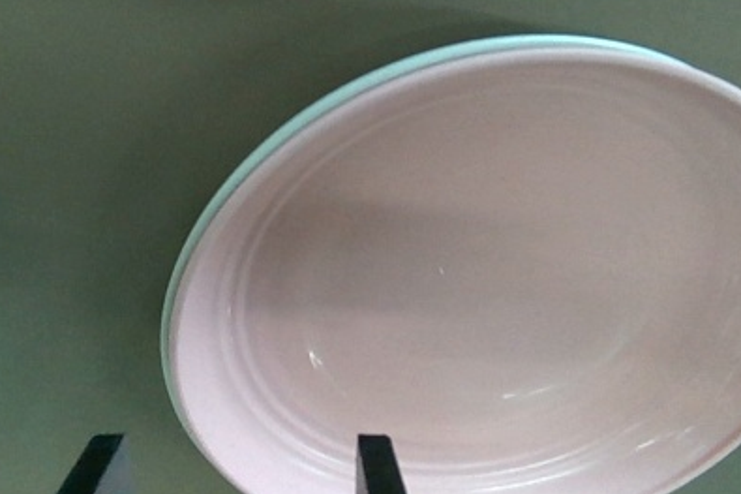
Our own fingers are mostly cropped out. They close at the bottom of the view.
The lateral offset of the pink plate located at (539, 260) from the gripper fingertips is 4 inches to the right.
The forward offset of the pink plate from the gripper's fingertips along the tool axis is 3 inches.
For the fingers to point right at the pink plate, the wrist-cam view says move up.
